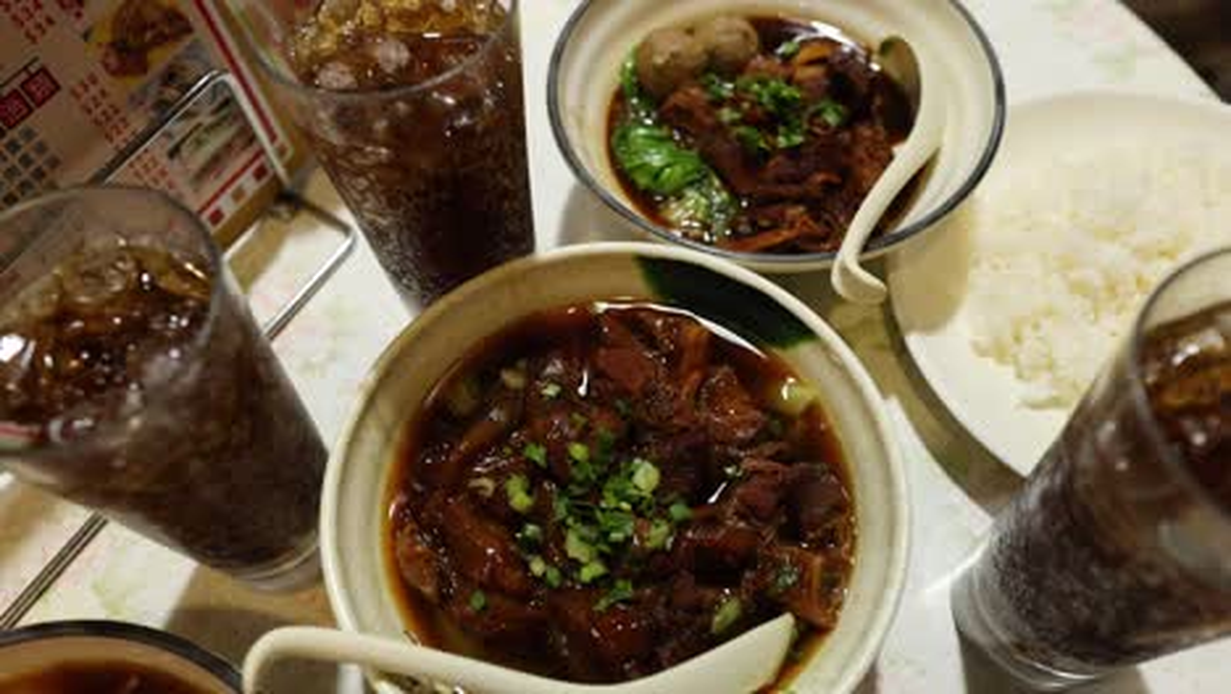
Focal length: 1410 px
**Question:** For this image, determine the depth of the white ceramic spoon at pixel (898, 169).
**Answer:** I'd estimate 0.562 metres.

